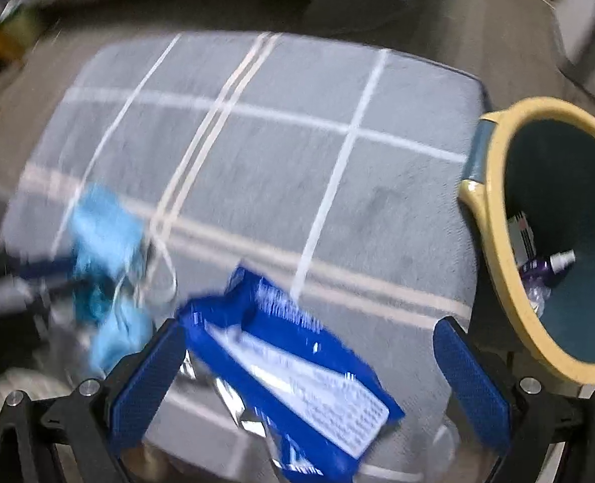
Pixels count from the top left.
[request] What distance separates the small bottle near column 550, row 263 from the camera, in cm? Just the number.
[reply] 31.3
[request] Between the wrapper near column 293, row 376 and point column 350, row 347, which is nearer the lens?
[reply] wrapper near column 293, row 376
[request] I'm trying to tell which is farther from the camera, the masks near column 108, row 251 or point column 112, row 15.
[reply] point column 112, row 15
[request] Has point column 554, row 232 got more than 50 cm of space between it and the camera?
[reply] no
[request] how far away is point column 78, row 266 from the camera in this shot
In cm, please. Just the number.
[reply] 20.5
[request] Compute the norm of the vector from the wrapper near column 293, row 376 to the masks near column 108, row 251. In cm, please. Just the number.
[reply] 16.7
